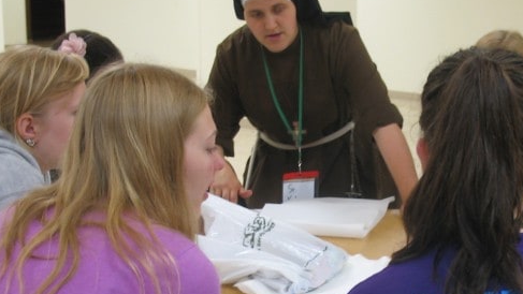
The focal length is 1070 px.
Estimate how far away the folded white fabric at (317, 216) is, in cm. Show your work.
Edges: (260, 212), (386, 212)
Physical size ≈ 33.8 cm
Apparent size = 386 - 260 = 126 px
Distance = focal length * physical size / apparent size = 1070 * 33.8 / 126 = 287.0 cm
